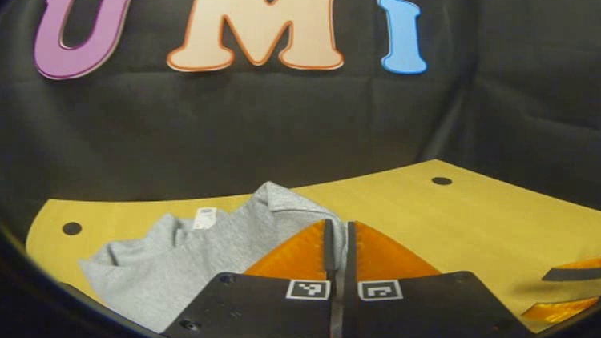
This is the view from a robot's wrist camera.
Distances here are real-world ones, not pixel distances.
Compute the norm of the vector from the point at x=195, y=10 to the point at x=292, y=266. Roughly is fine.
55 centimeters.
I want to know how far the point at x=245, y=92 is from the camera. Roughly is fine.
50 centimeters.
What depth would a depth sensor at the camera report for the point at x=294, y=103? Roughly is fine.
53 centimeters.
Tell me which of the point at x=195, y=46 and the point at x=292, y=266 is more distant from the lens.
The point at x=195, y=46.
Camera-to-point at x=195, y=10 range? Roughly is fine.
40 centimeters.
